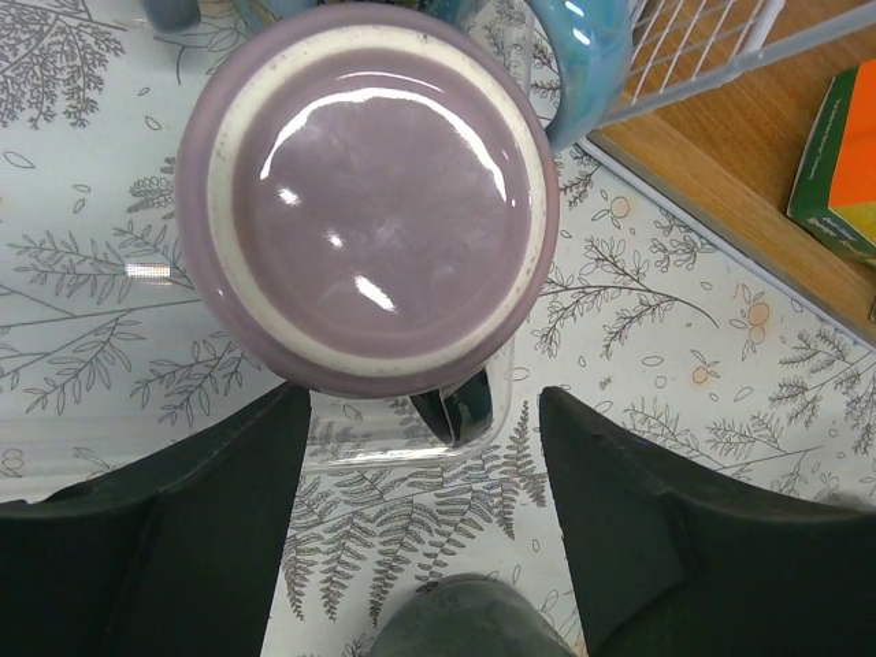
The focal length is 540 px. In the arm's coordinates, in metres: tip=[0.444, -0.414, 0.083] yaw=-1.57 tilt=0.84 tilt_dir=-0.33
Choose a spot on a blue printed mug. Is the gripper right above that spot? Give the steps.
Blue printed mug: pixel (589, 33)
Where the gripper would land: (372, 367)
Error right in the image ≈ 0.019 m
Error up in the image ≈ 0.083 m
Image right, in the arm's axes = (cos(yaw), sin(yaw)) = (cos(-1.57), sin(-1.57)) = (0.001, -1.000)
Image up, in the arm's axes = (-sin(yaw), cos(yaw)) = (1.000, 0.001)
Move = error right × image right + error up × image up = 0.019 × (0.001, -1.000) + 0.083 × (1.000, 0.001) = (0.083, -0.019) m
Goal = tip + move = (0.444, -0.414) + (0.083, -0.019) = (0.527, -0.433) m
Length of the move = √(0.083² + (-0.019)²) = 0.085 m
Lined up (within 0.02 m)? 0.085 ≥ 0.02, so no
